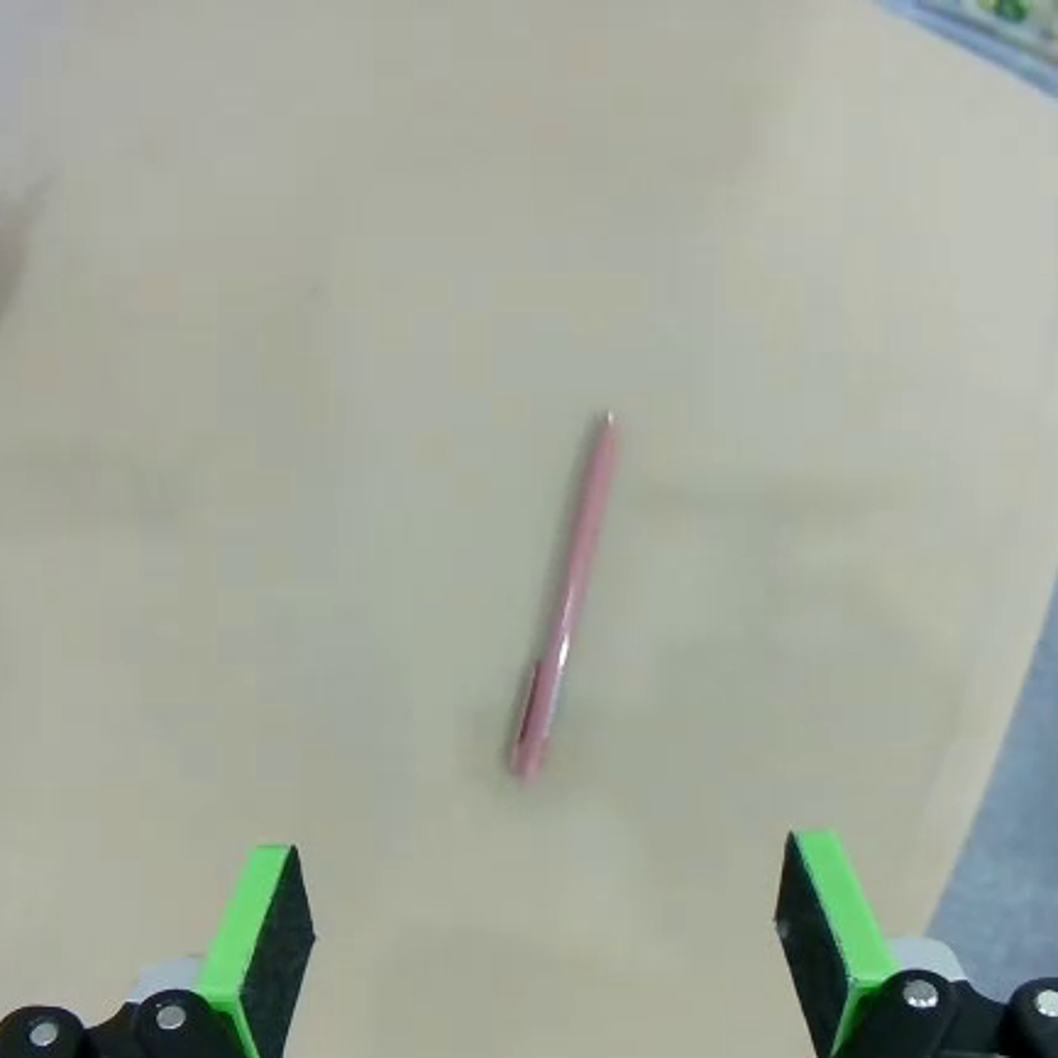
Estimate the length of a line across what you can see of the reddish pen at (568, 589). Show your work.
Physical size ≈ 14.2 cm
Endpoints: (522, 775), (612, 415)
Apparent size = sqrt((612 - 522)^2 + (775 - 415)^2) = 371 px
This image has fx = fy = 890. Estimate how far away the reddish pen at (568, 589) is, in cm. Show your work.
Distance from the camera = focal length * physical size / apparent size = 890 * 14.2 / 371 = 34.1 cm
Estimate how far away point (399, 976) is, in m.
0.348
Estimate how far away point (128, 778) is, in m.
0.336
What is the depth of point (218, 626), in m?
0.332
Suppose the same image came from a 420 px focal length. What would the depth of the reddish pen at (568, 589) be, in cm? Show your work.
Distance from the camera = focal length * physical size / apparent size = 420 * 14.2 / 371 = 16.1 cm
